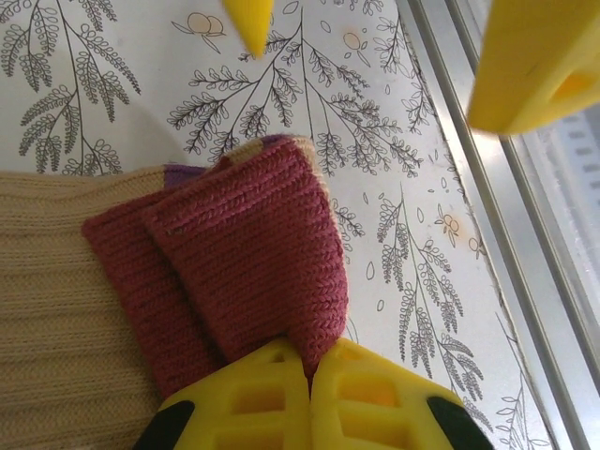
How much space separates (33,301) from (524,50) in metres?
0.120

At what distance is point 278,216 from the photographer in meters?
0.087

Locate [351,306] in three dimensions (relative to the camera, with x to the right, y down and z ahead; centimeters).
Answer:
(1.7, 2.9, 13.1)

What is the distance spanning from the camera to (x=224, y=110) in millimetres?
132

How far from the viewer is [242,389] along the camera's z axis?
2.69 inches

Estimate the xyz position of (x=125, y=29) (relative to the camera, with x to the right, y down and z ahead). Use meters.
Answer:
(-0.062, -0.068, 0.126)

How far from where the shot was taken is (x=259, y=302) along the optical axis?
0.088 m

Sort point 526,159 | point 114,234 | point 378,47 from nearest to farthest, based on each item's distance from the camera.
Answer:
1. point 114,234
2. point 378,47
3. point 526,159

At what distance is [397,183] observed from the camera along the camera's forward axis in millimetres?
156

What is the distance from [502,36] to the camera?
0.076 meters

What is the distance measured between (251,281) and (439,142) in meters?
0.126

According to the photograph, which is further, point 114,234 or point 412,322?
point 412,322

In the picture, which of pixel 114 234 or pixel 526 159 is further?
pixel 526 159

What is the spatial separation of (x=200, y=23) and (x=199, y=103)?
35 millimetres

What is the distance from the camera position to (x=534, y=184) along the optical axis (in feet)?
0.635

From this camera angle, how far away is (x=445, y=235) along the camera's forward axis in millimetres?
158

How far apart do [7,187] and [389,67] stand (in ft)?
0.515

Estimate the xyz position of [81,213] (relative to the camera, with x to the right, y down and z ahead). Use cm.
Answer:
(-6.0, -0.3, 9.7)

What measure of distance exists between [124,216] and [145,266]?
14mm

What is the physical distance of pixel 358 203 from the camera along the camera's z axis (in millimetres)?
144

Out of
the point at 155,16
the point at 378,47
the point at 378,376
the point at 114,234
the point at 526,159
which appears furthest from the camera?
the point at 526,159

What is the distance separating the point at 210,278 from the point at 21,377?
0.048m

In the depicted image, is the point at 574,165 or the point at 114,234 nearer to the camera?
the point at 114,234
